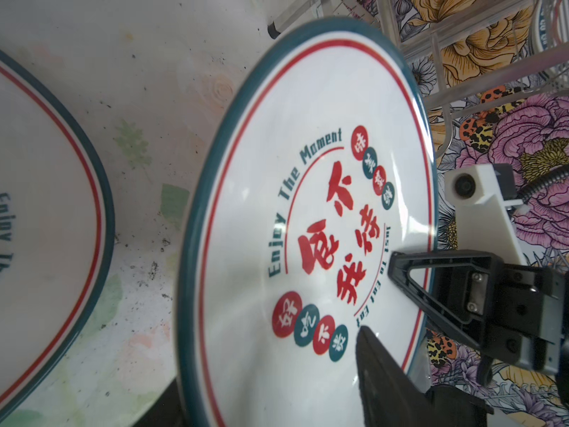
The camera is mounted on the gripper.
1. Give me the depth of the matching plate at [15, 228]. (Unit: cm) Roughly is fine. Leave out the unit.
14
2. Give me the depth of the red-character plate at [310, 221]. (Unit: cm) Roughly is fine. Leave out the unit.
11
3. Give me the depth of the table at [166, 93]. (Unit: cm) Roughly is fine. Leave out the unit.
21
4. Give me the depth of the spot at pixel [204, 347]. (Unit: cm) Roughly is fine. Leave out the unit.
6
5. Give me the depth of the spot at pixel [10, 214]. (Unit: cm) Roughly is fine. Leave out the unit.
14
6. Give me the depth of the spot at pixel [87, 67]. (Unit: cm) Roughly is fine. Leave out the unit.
17
